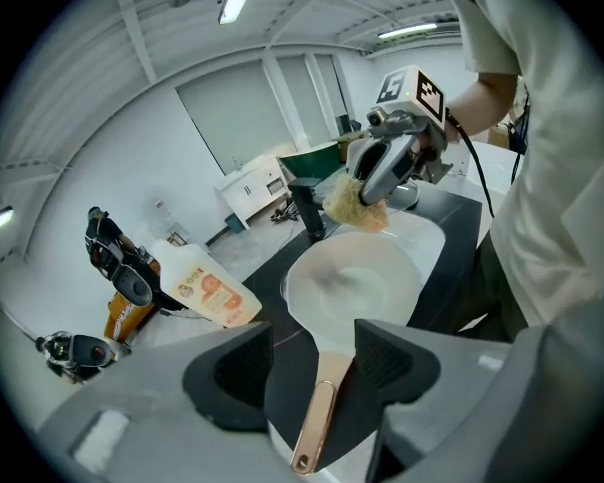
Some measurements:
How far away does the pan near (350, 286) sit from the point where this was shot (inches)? 13.7 in
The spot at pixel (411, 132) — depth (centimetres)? 13.7 cm
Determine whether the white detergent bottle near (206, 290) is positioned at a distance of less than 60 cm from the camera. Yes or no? yes
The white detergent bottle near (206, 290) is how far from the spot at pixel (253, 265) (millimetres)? 1578 mm
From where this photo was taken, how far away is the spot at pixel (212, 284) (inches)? 10.4 in
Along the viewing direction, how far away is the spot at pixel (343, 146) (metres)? 2.439 m
